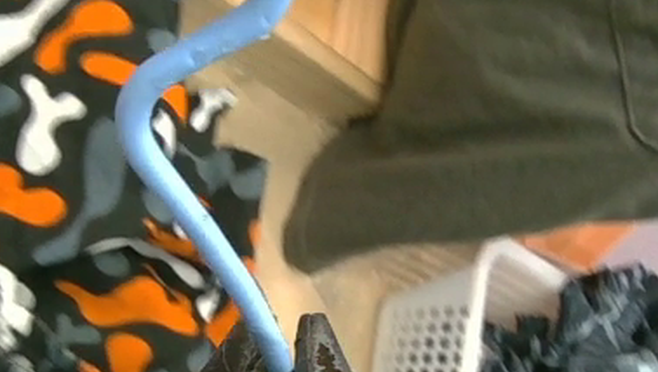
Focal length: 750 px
Q: is the point at 0,18 nearer to camera compared to the point at 190,21
Write 1 for yes and 0 for no.
A: 1
Q: is the point at 644,334 nearer to camera compared to the point at 610,166
Write 1 for yes and 0 for no.
A: 0
Q: is the point at 488,289 nearer to camera compared to the point at 354,87
Write 1 for yes and 0 for no.
A: 0
